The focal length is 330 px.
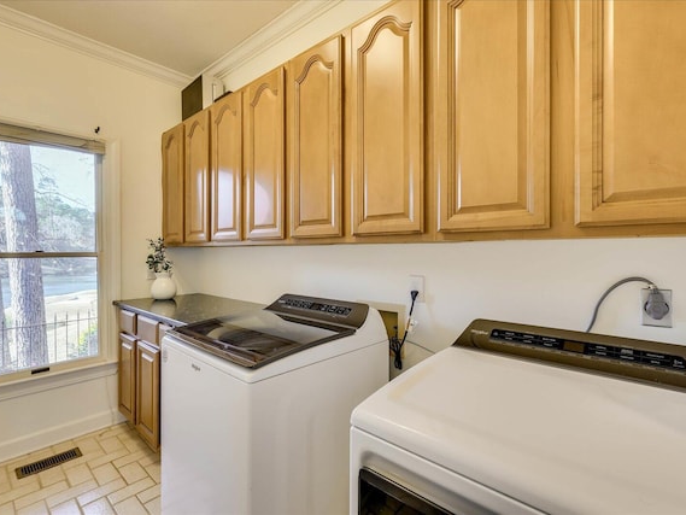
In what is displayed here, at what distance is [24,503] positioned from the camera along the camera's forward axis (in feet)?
5.78

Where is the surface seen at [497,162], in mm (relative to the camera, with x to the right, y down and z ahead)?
(449, -277, 962)

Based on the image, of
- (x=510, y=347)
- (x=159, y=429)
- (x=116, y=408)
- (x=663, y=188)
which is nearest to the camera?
(x=663, y=188)

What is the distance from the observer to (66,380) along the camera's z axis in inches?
93.5

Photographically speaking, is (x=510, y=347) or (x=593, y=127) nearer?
(x=593, y=127)

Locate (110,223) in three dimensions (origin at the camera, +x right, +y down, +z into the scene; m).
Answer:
(-1.75, -0.25, 2.54)

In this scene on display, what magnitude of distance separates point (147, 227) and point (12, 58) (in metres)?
1.27

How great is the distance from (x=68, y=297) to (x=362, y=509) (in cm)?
260

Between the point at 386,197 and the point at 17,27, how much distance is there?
2.68 m

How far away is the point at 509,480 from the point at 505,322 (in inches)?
28.4

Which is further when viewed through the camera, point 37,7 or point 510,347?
point 37,7

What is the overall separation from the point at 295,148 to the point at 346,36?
507mm

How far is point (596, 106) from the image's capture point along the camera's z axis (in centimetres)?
81

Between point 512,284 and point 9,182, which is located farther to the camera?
point 9,182

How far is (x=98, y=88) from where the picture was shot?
97.1 inches

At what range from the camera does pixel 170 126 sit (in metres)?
2.84

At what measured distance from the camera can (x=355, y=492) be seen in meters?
0.78

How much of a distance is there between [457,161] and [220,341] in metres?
1.08

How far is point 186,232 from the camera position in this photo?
244cm

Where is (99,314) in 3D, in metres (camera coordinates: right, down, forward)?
(-1.82, 0.42, 2.53)

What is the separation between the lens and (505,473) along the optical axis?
0.56 m

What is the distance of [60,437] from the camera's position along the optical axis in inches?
91.5

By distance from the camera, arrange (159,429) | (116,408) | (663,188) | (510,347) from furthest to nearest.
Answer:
(116,408) → (159,429) → (510,347) → (663,188)
